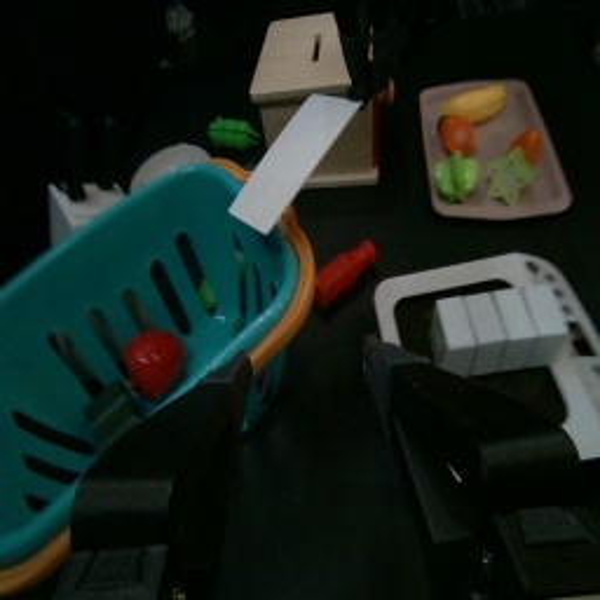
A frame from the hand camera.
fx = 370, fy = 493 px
> Can you tell how far the point at (125, 493) is from the camera?
[A] 10.8 cm
[B] 7.0 cm
[C] 4.5 cm
[D] 16.7 cm
B
> distance camera the point at (116, 523)
[A] 3.4 cm
[B] 6.9 cm
[C] 1.7 cm
B
> Looking at this photo, what's the depth of the point at (568, 462)?
[A] 7.1 cm
[B] 13.1 cm
[C] 2.1 cm
[D] 3.9 cm
A
> i need the depth for the point at (505, 516)
[A] 3.8 cm
[B] 2.1 cm
[C] 1.1 cm
[D] 7.1 cm
D
> Estimate the distance that separates the point at (568, 462) and the point at (505, 516). In cm, please.
1.5 cm
